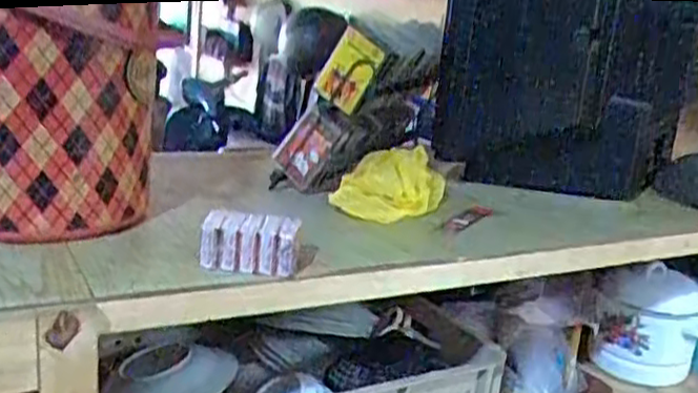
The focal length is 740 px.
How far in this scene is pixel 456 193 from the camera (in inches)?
44.49

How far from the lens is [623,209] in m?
1.24

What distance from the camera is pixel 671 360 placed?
134.2 centimetres

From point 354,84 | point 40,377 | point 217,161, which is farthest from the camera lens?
point 217,161

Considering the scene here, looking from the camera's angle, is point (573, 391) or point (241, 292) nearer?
point (241, 292)

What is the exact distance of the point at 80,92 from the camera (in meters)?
0.75

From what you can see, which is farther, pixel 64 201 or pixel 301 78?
pixel 301 78

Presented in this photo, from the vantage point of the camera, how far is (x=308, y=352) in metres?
1.12

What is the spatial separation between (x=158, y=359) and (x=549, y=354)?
0.65 metres

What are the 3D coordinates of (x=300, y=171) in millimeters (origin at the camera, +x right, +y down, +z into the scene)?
(-69, -35, 1042)

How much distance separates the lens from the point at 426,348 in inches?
46.87

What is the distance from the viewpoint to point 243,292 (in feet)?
2.44

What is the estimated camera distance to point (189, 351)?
1.05 m

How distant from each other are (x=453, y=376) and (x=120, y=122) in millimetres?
556

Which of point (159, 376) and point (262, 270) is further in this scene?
point (159, 376)

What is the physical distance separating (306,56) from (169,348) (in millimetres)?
1477

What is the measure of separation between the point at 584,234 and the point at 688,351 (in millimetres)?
355

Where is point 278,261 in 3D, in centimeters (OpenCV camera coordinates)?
(-7.4, 6.7, 76.8)

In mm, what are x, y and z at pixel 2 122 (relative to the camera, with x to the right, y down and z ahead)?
(-345, -74, 734)

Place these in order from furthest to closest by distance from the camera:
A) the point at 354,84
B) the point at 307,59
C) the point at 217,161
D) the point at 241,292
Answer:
1. the point at 307,59
2. the point at 217,161
3. the point at 354,84
4. the point at 241,292

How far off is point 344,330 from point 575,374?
41.1 cm

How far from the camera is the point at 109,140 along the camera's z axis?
797 millimetres

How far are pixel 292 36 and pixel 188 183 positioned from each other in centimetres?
151.6
